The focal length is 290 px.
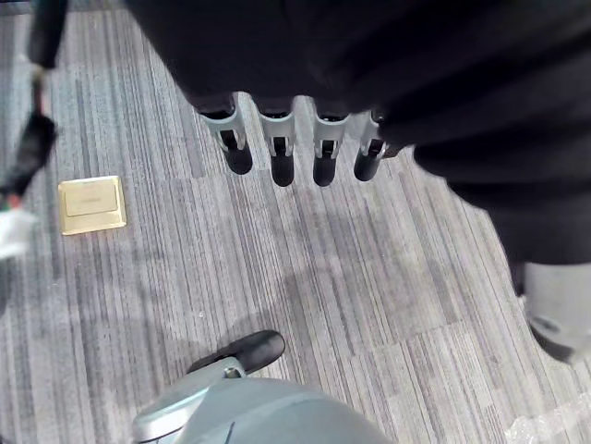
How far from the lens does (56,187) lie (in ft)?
1.787

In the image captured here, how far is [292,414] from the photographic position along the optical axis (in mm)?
185

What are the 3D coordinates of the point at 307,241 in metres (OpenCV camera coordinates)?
(0.011, 0.006, 0.629)

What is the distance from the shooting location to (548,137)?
0.197 ft

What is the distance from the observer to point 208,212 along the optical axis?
60.0 cm

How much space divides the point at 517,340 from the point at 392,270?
1.152 ft

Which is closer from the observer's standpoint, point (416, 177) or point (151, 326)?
point (151, 326)

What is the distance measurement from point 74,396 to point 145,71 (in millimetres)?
648

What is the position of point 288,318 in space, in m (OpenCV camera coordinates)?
(-0.027, 0.161, 0.583)

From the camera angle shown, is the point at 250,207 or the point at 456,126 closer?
the point at 456,126

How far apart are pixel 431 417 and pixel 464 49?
72.8cm

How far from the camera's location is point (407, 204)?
2.307 feet

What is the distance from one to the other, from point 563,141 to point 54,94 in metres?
0.809

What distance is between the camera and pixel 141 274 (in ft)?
1.791

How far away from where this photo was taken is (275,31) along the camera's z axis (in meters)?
0.062

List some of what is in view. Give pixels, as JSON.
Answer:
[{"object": "grey striped carpet floor", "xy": [304, 277]}]

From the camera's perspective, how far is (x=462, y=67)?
54 millimetres

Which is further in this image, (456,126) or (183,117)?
(183,117)
